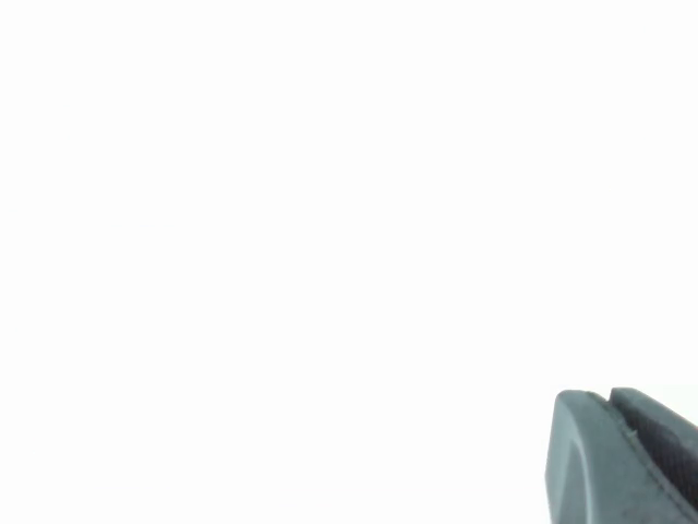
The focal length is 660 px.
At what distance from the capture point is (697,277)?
54.7 centimetres

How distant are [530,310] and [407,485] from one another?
0.593ft

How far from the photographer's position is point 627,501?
0.252ft

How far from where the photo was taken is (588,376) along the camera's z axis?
55.5cm

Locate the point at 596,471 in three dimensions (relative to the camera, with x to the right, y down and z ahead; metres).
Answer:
(0.032, 0.025, 0.084)

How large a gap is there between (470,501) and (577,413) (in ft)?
1.65

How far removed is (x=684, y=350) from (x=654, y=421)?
20.45 inches

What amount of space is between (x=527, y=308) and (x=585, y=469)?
1.550 ft

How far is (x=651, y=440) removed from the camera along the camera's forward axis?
0.307 ft

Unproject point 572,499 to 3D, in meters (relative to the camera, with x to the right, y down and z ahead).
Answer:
(0.034, 0.034, 0.100)

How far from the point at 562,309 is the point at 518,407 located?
90mm

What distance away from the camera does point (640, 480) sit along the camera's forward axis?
8.1 centimetres

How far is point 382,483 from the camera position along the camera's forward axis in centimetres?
56.2

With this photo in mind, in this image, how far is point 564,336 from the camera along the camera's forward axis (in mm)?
550

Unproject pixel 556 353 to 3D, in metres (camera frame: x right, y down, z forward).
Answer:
(0.177, 0.068, 0.552)

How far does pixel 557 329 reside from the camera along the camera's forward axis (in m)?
0.55

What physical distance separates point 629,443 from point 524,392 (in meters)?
0.48

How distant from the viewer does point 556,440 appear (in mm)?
108
